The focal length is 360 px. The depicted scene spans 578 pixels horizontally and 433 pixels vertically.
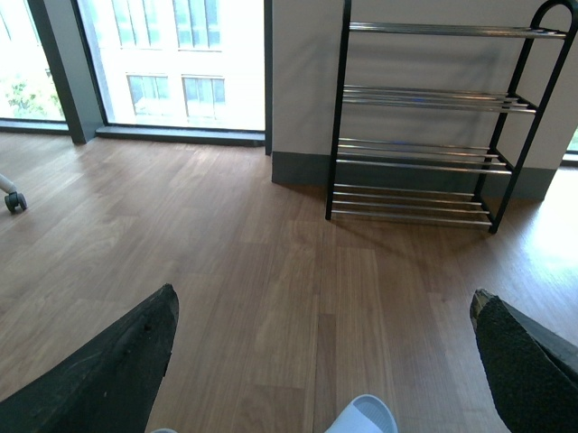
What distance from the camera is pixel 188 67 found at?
1602mm

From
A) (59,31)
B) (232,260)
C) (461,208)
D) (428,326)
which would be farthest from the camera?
(59,31)

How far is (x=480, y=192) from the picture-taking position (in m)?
1.152

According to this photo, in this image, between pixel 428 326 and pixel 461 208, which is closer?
pixel 428 326

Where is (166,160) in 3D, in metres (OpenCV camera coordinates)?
(-0.495, -0.249, 1.457)

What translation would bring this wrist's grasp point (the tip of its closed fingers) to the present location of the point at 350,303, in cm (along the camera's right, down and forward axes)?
(12.3, 15.3, 66.3)

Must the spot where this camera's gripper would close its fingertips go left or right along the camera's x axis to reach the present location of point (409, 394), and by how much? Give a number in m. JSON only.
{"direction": "right", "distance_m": 0.192}

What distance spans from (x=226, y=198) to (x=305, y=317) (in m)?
0.563

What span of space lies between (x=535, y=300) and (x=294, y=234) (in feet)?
1.875

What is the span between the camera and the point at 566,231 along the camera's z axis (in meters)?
0.988

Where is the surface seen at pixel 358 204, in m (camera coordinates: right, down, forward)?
(0.214, -0.053, 1.102)

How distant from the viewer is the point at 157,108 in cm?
171.7

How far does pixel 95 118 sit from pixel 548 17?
5.490 ft

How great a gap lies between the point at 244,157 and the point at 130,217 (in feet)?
1.819

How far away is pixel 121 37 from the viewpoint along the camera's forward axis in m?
1.567

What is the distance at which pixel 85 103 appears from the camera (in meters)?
1.549

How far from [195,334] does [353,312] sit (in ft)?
1.048

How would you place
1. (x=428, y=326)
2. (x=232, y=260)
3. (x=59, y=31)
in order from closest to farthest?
(x=428, y=326)
(x=232, y=260)
(x=59, y=31)

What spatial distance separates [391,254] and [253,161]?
74.1 centimetres

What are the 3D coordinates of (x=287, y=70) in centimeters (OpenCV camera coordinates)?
(-0.3, -43.0, 102.4)

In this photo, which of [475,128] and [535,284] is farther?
[475,128]

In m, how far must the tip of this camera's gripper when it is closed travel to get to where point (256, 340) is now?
0.625

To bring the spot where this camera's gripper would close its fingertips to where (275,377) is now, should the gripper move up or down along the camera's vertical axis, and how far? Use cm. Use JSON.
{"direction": "down", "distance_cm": 25.0}

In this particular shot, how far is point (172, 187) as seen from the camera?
1.244 metres

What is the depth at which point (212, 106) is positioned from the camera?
168.7 cm

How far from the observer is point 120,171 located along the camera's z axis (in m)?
1.363
